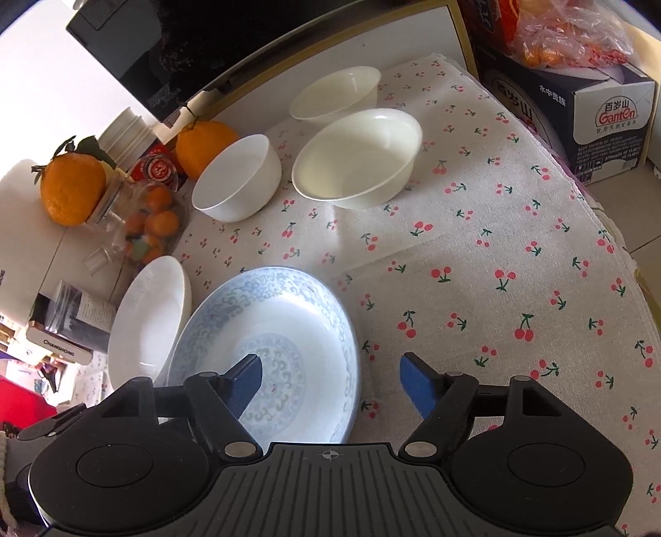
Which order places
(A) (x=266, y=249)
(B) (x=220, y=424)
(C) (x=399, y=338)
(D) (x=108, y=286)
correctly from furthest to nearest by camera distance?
(D) (x=108, y=286)
(A) (x=266, y=249)
(C) (x=399, y=338)
(B) (x=220, y=424)

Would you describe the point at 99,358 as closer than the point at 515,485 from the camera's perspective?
No

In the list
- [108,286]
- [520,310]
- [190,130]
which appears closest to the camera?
[520,310]

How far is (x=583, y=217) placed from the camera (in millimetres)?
159

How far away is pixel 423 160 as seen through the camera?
25.2 cm

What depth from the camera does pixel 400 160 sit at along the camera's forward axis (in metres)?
0.25

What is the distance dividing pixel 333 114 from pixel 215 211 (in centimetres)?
15.7

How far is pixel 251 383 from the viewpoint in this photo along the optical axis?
120 millimetres

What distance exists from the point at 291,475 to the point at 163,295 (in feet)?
1.14

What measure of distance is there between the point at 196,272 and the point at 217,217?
2.82 inches

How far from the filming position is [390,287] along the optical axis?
212 millimetres

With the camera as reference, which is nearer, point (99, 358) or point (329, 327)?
point (329, 327)

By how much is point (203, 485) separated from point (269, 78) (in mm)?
474

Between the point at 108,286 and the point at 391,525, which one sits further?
the point at 108,286

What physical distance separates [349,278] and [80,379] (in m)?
0.53

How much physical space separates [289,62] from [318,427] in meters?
0.45

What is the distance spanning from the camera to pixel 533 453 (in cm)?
4.7

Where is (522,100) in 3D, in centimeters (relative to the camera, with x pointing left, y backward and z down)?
(-38.1, -44.6, -36.9)

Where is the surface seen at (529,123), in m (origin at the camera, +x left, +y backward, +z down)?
(-0.405, -0.470, -0.331)

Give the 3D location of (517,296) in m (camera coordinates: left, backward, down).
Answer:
(-0.115, -0.167, 0.007)

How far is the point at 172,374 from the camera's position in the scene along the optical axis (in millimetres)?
235

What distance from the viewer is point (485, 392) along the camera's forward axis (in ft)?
0.27

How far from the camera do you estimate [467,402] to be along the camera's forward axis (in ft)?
0.24
